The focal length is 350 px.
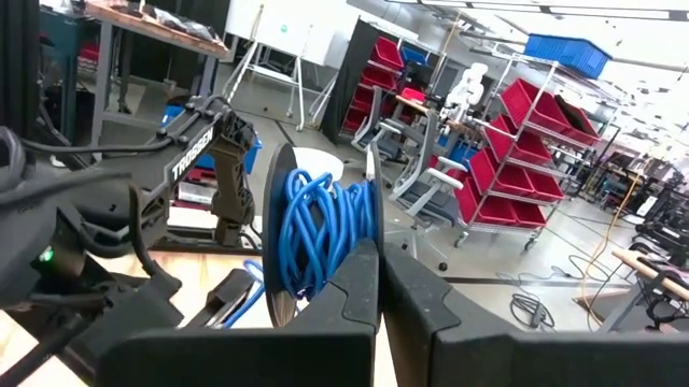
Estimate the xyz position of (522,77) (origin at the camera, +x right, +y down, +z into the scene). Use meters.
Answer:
(1.567, -1.043, 3.071)

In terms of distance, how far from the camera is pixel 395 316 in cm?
8.2

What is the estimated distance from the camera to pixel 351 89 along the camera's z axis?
4.59m

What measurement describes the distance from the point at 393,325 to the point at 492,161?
3.34 meters

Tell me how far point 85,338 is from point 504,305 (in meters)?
2.83

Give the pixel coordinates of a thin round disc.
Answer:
(276, 242)

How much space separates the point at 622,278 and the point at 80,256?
449.7 centimetres

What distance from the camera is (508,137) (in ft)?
9.72

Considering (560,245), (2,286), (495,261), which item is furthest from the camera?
(560,245)

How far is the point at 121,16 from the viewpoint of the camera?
1.93 m

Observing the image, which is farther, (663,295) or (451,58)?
(451,58)

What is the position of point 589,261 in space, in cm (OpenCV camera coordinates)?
(285.5, 78.1, 405.0)

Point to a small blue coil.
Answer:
(321, 232)

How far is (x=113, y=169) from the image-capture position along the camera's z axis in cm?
30.0

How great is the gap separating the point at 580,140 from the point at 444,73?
7.998ft

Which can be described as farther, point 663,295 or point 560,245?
point 560,245

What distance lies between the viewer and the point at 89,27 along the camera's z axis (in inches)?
78.16

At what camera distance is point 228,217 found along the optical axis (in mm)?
747

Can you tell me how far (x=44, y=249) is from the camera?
19.5cm
